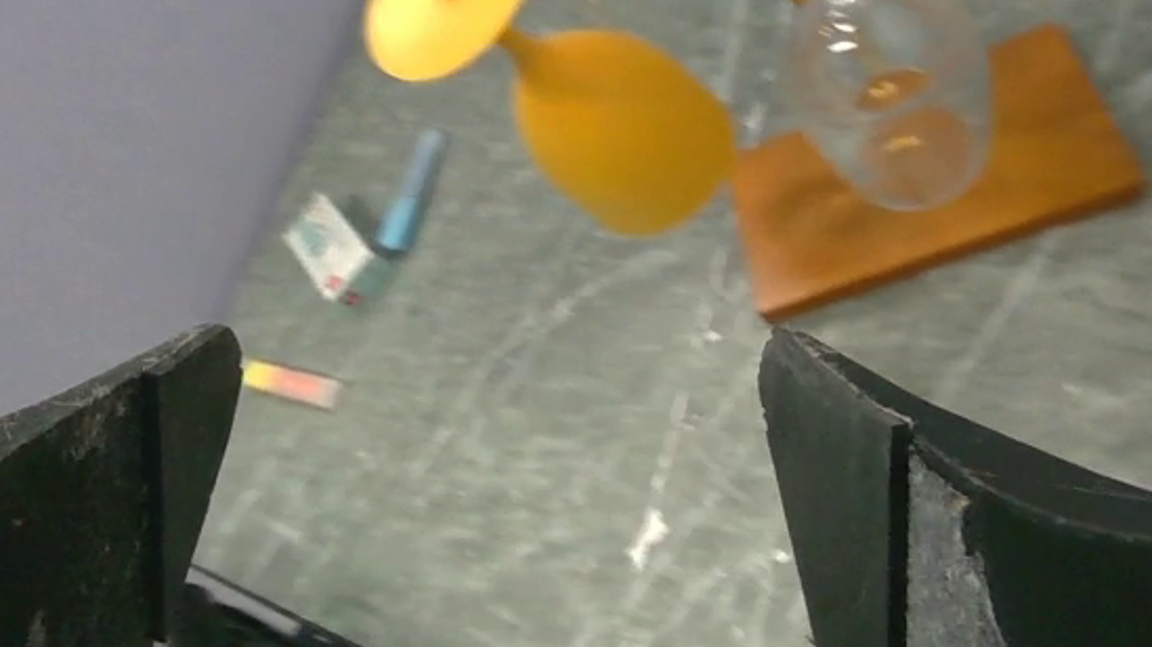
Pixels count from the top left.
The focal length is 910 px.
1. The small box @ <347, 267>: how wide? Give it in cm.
6.1 cm
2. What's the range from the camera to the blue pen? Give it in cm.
77.8 cm
